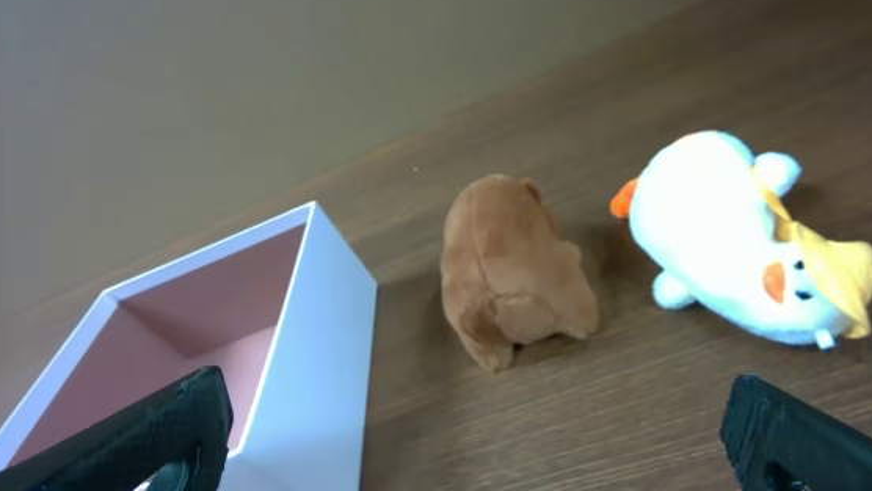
> Seen from the camera, does reaching the brown plush at 510,272 from its right put the hand between the white duck plush at 750,259 and the brown plush at 510,272?
Yes
> If the image were flipped horizontally, which would be further left, the white duck plush at 750,259 or the brown plush at 510,272?
The white duck plush
